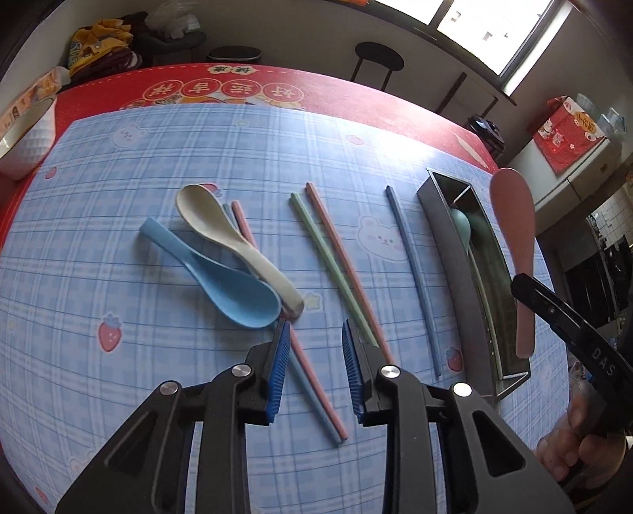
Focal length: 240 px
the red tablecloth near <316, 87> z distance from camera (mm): 380
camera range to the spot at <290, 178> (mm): 251
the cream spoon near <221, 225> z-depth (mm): 191
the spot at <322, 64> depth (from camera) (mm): 889
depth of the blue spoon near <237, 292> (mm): 173
